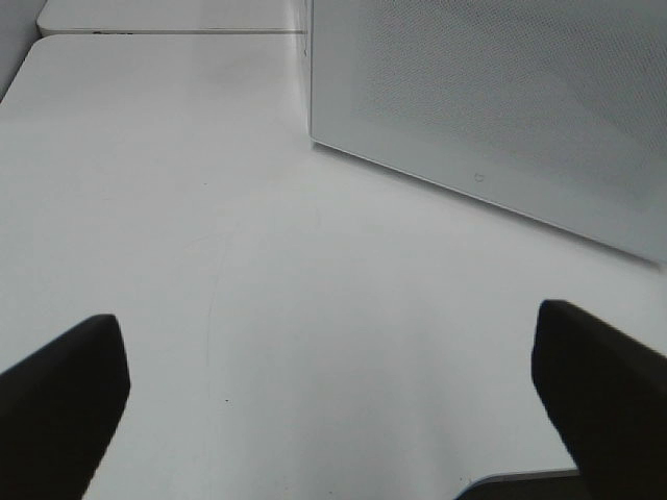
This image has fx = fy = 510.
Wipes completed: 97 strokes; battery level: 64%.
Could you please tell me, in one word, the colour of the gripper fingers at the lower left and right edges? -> Black
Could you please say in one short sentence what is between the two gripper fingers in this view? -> A smooth, pale surface is between the two gripper fingers.
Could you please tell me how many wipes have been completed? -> 97 strokes have been completed.
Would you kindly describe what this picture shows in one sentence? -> A close-up view shows a smooth, pale surface with a large grey panel with a finely dotted texture at the upper right, and two dark gripper fingers at the lower sides.
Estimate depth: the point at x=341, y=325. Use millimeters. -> About 407 mm
